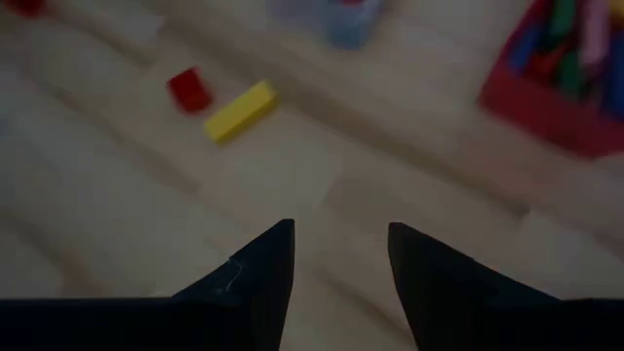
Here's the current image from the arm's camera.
- longest extent of the yellow bar at (x=254, y=103): 7.5 centimeters
- the red block at (x=191, y=93)_width: 3.0 centimeters
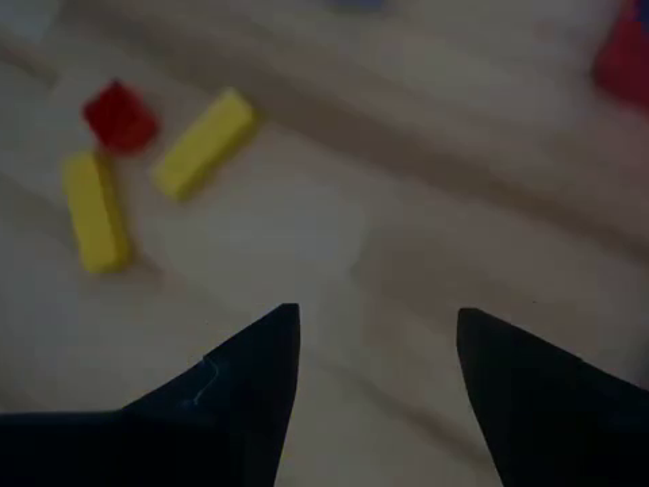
- longest extent of the long yellow block at (x=219, y=133): 7.5 centimeters
- the long yellow block at (x=219, y=133)_width: 2.7 centimeters
